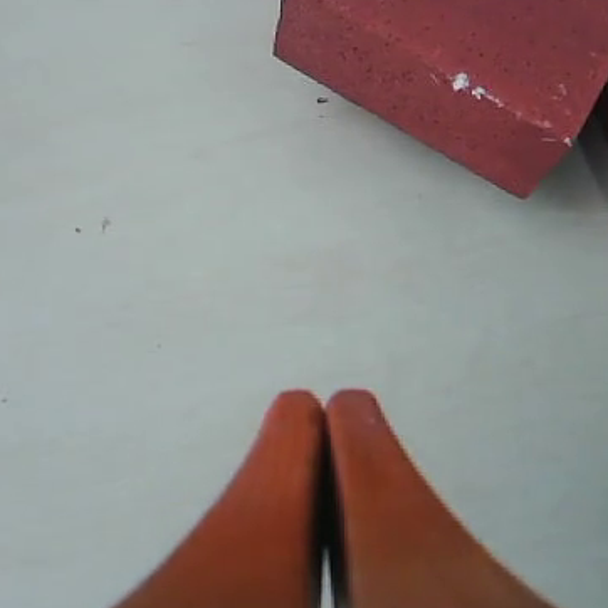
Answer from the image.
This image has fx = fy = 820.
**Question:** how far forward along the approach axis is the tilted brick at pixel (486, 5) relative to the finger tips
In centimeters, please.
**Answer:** 22.4 centimeters

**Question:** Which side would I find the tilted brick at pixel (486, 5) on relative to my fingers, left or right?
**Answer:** right

